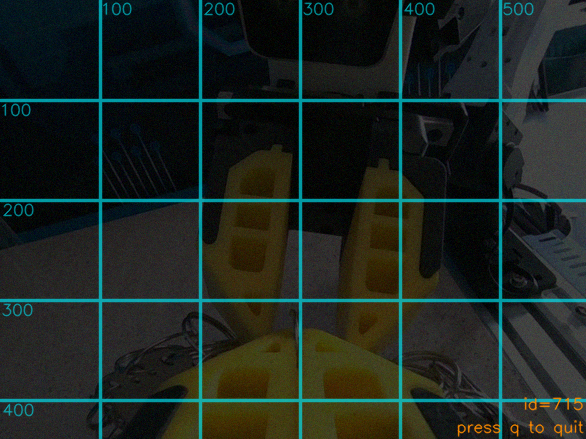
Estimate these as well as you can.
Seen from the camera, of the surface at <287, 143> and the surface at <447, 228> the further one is the surface at <447, 228>.
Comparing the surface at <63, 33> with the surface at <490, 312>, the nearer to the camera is the surface at <490, 312>.
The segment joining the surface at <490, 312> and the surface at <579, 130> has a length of 383mm.
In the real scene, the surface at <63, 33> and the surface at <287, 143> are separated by 592mm, point to point.
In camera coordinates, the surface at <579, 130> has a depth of 522mm.
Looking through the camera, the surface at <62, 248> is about 600mm away.
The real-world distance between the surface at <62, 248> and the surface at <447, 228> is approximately 601mm.
